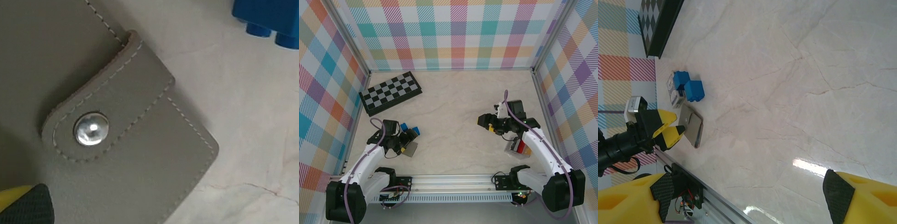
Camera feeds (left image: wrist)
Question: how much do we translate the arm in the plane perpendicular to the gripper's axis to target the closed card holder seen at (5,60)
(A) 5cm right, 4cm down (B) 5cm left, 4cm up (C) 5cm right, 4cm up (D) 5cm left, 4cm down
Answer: (B)

